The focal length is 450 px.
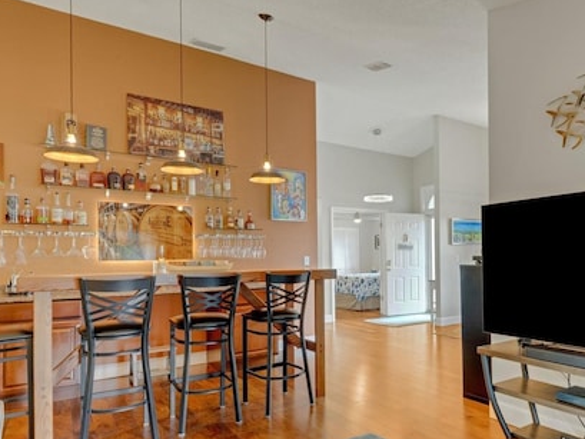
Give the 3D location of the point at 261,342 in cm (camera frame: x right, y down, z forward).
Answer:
(-33, 140, 510)

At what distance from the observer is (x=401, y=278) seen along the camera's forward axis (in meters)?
8.61

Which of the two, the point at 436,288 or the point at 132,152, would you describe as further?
the point at 436,288

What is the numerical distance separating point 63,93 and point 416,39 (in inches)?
138

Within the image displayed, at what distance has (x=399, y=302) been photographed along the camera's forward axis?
28.1 feet

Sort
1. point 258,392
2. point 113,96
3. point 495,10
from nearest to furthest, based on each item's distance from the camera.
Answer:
point 495,10, point 258,392, point 113,96

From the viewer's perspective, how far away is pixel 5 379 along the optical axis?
396 cm

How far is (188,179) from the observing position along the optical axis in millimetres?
5358

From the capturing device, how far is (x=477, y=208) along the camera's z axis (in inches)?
304

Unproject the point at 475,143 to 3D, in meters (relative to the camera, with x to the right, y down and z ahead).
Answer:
(3.30, -1.36, 7.82)

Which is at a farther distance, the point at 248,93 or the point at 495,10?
the point at 248,93

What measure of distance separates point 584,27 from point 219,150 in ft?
12.8

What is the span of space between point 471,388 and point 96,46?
488cm

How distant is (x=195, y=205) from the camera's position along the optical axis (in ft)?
17.8

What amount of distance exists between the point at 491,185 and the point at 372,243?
8.47m

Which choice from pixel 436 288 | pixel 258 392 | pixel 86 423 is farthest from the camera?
pixel 436 288

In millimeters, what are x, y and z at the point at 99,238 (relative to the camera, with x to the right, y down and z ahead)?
(-1934, 210, 4942)

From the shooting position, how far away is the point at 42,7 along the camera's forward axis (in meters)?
4.79

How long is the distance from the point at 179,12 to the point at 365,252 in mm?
8287

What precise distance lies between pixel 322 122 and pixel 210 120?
2.94m

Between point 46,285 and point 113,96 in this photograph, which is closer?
point 46,285

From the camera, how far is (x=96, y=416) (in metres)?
3.69

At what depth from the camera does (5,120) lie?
4625 millimetres
